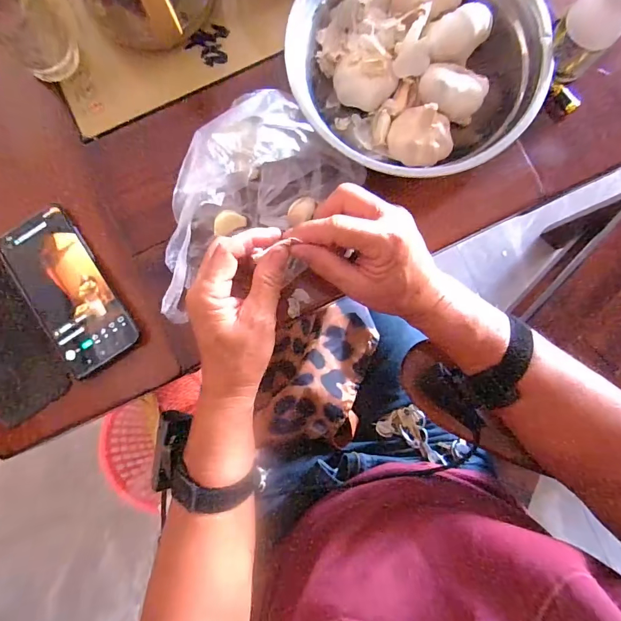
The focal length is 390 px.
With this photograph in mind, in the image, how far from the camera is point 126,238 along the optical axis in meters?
0.401

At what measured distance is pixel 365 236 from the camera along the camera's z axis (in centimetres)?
29.4

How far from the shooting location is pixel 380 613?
0.997ft

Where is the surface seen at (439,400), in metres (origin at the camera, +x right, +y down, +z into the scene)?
(0.134, 0.094, 0.406)

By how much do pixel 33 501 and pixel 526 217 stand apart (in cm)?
152.7

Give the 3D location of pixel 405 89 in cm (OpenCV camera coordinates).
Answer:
(9.2, -21.3, 37.7)

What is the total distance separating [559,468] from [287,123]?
0.388 metres

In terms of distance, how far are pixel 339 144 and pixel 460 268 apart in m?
0.847

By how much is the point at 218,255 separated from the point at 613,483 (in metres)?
0.367

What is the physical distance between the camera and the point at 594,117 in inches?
15.84

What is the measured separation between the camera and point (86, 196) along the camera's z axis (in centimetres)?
40.0

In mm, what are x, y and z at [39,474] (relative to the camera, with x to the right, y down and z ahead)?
(-725, 438, 1044)

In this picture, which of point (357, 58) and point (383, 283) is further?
point (357, 58)

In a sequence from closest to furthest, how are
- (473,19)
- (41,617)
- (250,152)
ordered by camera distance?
1. (250,152)
2. (473,19)
3. (41,617)

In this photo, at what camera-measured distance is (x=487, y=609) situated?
0.869 feet

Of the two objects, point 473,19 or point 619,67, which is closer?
point 473,19

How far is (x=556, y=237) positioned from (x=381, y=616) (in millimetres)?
1041

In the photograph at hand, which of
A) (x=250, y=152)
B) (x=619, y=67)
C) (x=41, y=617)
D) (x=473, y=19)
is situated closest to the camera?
(x=250, y=152)

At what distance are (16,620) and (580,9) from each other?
5.448 ft

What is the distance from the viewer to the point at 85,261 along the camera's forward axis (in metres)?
0.377

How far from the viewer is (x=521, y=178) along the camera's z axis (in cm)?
40.2

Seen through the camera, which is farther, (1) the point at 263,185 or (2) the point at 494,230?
(2) the point at 494,230

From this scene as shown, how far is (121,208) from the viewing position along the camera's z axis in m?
0.404
